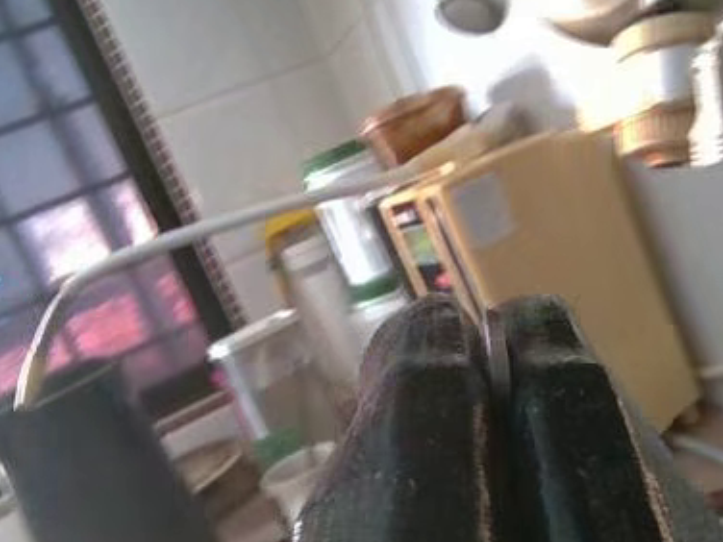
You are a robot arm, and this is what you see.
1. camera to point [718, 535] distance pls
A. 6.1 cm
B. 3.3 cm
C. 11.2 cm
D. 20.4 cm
A.
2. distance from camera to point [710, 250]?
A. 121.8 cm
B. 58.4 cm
B.
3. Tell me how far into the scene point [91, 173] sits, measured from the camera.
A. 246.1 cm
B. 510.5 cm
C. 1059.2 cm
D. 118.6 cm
D.
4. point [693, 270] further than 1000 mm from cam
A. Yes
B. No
B.
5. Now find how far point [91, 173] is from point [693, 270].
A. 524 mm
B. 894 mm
B.
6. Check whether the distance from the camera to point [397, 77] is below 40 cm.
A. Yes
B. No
B.
